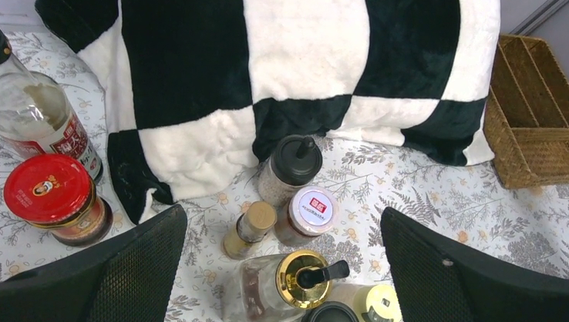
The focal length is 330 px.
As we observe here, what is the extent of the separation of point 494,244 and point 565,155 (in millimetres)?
339

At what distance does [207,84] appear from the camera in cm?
37.1

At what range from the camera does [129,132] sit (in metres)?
0.391

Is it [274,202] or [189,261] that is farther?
[274,202]

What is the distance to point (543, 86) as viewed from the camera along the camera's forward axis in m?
0.726

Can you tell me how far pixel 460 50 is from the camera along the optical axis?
1.552 feet

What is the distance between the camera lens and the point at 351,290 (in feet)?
1.329

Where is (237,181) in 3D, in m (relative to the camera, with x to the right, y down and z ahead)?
(-0.069, 0.030, 0.491)

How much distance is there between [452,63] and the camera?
47.5 centimetres

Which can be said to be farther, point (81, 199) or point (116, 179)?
point (116, 179)

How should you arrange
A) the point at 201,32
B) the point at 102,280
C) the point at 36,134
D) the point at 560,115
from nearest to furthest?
the point at 102,280, the point at 36,134, the point at 201,32, the point at 560,115

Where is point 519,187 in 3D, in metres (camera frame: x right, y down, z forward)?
(0.449, 0.051, 0.621)

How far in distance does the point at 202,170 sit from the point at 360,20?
0.277 metres

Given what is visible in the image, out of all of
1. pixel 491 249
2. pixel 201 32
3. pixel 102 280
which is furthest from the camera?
pixel 491 249

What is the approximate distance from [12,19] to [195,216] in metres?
0.409

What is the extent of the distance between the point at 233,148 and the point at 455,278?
38.0cm

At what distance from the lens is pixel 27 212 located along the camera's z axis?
0.285m

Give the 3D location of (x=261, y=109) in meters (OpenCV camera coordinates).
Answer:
(-0.028, -0.063, 0.404)

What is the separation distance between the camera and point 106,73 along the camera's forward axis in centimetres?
46.3

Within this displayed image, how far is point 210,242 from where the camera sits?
0.445m

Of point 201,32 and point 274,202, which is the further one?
point 274,202

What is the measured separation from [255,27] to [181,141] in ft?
0.503

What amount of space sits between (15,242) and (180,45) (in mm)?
299
